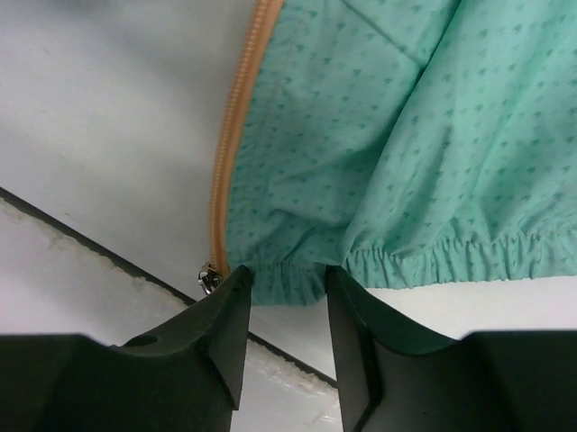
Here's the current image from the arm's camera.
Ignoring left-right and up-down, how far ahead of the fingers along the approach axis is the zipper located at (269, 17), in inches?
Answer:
1.6in
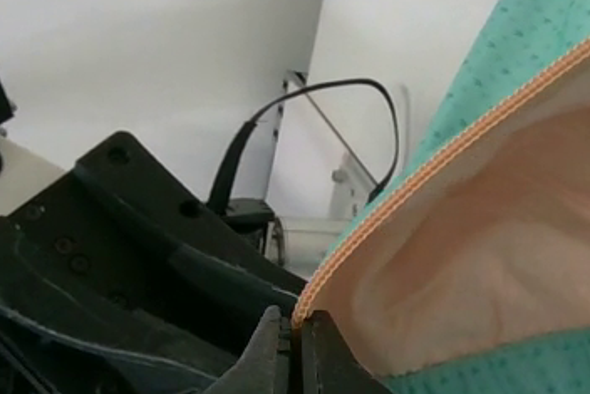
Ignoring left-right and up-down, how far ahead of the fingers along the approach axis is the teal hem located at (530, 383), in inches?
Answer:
0.4in
